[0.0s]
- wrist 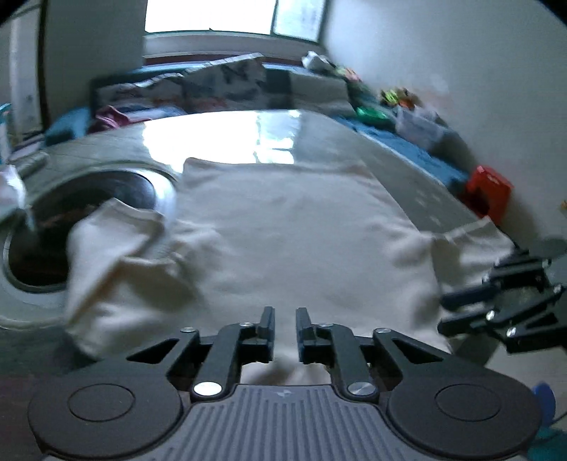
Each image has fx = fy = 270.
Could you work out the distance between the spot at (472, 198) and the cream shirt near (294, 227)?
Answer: 182.0 centimeters
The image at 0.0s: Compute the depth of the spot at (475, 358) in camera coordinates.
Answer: 19.1 centimeters
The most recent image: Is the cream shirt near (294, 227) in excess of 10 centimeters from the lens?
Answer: Yes
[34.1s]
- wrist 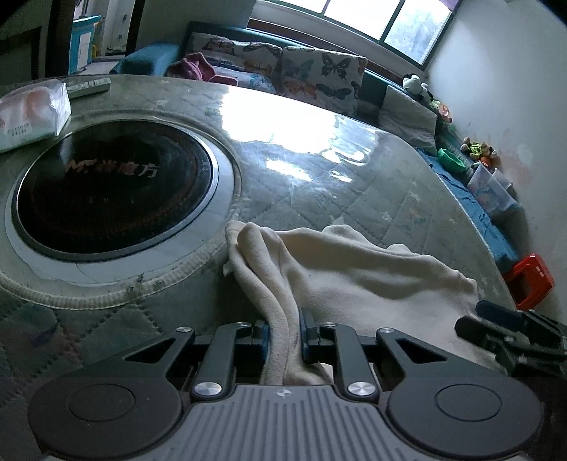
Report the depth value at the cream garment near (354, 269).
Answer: 20.4 centimeters
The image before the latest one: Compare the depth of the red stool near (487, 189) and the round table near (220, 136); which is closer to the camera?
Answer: The round table
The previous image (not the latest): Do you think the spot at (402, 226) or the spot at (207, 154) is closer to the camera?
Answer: The spot at (402, 226)
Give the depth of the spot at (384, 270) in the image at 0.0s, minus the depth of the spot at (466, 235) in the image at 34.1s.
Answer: -15.9 centimeters
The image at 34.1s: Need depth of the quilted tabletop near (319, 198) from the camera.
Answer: 30.4 centimeters
